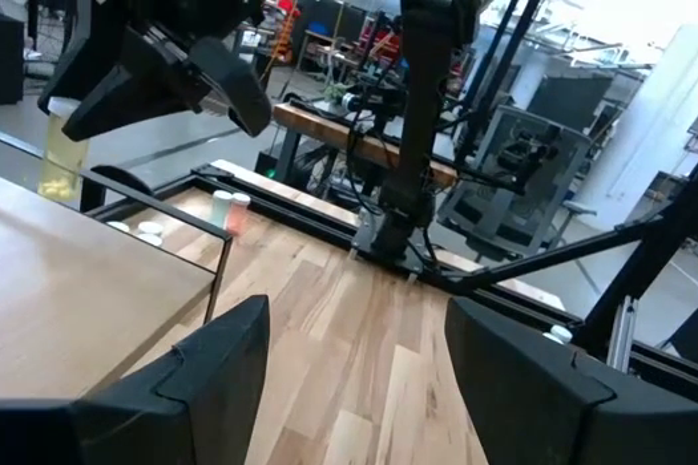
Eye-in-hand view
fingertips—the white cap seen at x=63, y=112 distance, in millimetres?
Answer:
259 millimetres
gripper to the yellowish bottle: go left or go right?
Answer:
Left
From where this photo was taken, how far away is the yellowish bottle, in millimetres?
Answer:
270 millimetres
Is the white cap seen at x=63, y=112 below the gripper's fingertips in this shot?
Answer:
No
